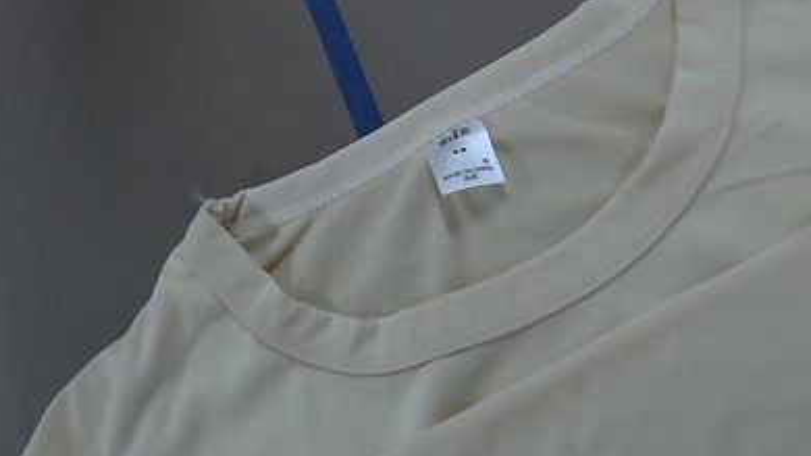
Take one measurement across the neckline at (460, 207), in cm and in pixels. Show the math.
Real size ~ 17.5 cm
Edge pixels: (257, 336), (740, 31)
Size in the image = sqrt((740 - 257)**2 + (336 - 31)**2) = 571 px
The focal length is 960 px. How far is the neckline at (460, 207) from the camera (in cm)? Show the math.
Distance = focal length * real size / size in the image = 960 * 17.5 / 571 = 29.4 cm
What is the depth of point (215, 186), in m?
0.351
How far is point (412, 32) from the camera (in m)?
0.329
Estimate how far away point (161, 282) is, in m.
0.343
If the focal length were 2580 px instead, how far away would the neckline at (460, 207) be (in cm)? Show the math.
Distance = focal length * real size / size in the image = 2580 * 17.5 / 571 = 79.1 cm
